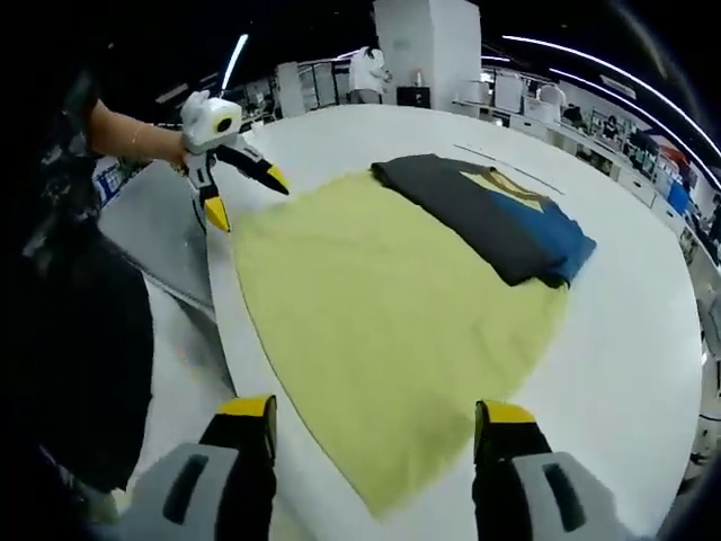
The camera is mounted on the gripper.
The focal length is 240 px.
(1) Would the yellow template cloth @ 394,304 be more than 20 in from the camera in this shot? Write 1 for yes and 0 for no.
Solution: 0
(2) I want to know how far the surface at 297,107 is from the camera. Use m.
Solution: 4.428 m.
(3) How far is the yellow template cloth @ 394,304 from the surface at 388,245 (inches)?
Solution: 2.9 in.
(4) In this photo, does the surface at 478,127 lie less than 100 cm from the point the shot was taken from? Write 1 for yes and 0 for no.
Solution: 1
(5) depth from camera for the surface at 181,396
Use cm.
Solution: 13.1 cm.
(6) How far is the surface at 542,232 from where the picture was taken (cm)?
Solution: 22.9 cm.
